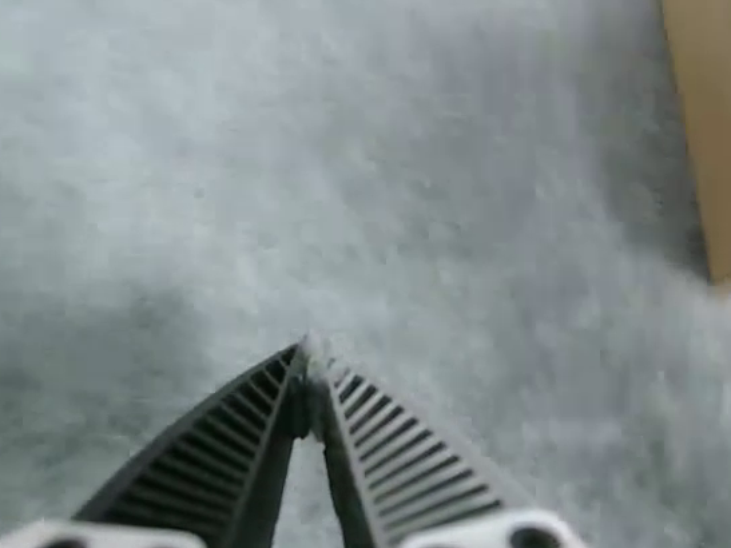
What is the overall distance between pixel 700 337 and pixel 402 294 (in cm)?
10.4

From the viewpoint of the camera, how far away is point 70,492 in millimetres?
194

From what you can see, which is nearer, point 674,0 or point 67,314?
point 67,314

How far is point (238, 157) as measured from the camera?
0.784ft

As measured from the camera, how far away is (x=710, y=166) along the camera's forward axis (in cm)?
22.3

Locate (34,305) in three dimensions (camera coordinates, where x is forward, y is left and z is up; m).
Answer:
(0.217, 0.121, -0.011)

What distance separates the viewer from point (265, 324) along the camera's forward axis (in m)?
0.21

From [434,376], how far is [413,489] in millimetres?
122

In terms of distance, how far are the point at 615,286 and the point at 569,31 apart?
0.380 feet

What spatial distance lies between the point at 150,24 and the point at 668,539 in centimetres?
27.8

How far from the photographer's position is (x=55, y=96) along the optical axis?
0.817ft

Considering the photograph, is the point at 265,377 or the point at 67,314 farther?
the point at 67,314

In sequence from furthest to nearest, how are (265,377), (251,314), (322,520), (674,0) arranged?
(674,0)
(251,314)
(322,520)
(265,377)

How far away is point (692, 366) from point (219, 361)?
16.2 cm

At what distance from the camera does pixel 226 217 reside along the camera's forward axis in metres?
0.23

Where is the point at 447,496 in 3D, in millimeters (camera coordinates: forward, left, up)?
(86, -11, -31)

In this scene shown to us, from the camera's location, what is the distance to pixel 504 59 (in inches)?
10.09

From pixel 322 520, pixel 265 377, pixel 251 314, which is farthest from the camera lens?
pixel 251 314

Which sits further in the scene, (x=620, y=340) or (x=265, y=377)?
(x=620, y=340)

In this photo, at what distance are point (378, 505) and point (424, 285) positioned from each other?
13.9cm

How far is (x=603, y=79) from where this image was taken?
0.830 feet

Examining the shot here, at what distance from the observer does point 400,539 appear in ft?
0.26

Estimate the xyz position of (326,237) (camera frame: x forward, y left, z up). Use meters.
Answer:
(0.227, 0.015, 0.014)
